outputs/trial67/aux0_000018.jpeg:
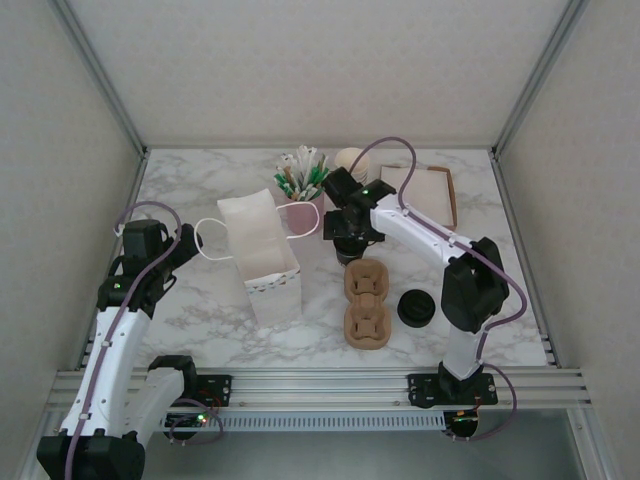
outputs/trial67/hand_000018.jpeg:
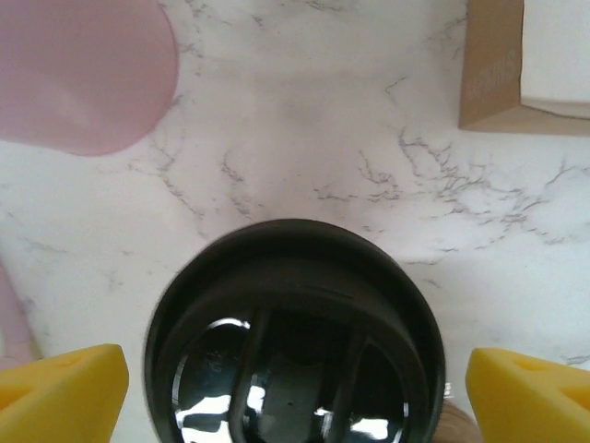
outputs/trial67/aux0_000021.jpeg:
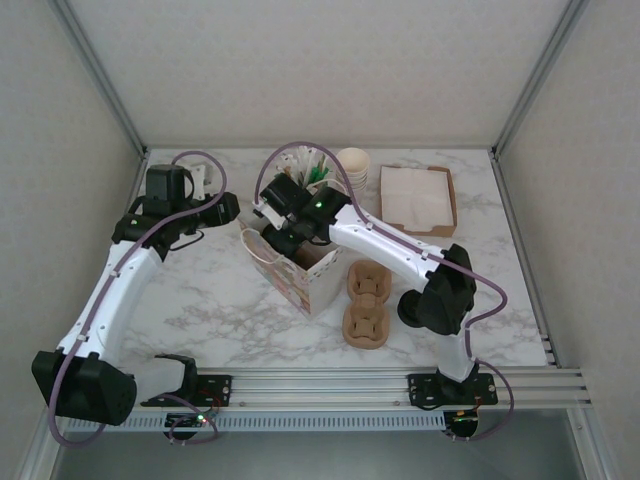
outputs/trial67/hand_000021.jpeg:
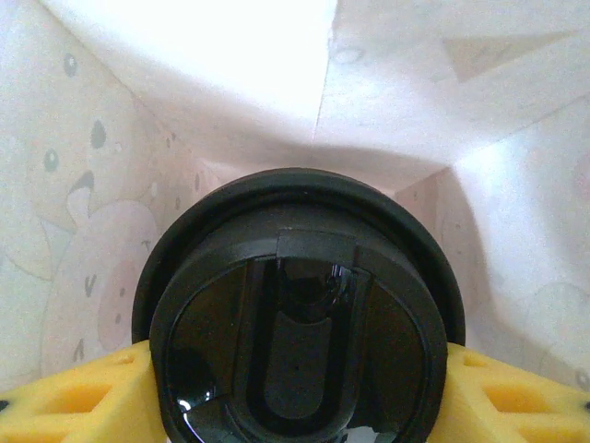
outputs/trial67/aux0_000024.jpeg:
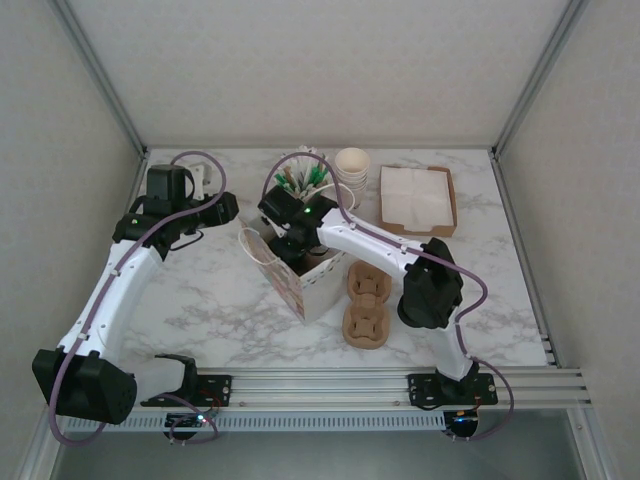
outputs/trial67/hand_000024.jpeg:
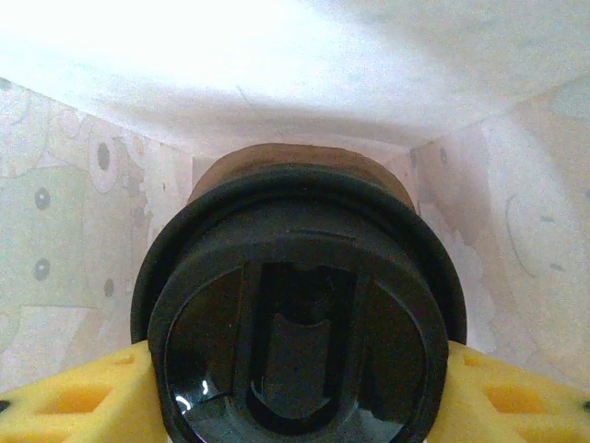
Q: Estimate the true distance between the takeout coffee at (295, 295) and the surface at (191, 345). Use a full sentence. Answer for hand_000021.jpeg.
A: Taking depth into account, the takeout coffee at (295, 295) and the surface at (191, 345) are 2.5 centimetres apart.
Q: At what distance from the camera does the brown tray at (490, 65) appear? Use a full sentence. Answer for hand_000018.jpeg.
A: The picture puts the brown tray at (490, 65) at a depth of 17.1 centimetres.
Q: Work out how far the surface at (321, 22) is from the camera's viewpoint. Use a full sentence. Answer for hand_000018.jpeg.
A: The distance between the lens and the surface at (321, 22) is 20.0 centimetres.
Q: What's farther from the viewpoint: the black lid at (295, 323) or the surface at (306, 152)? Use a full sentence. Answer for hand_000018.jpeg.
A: As for the black lid at (295, 323) and the surface at (306, 152), the farther away is the surface at (306, 152).
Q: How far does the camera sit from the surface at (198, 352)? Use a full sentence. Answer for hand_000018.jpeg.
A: The distance between the camera and the surface at (198, 352) comes out to 9.2 centimetres.
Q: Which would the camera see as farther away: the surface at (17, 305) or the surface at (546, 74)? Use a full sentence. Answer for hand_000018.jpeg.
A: Of the pair the surface at (17, 305) and the surface at (546, 74), the one farther out is the surface at (17, 305).
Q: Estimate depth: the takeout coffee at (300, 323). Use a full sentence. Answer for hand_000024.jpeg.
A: The distance between the lens and the takeout coffee at (300, 323) is 8.0 centimetres.
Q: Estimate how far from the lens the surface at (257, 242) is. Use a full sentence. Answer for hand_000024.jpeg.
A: Measured from the camera, the surface at (257, 242) is 7.3 centimetres away.
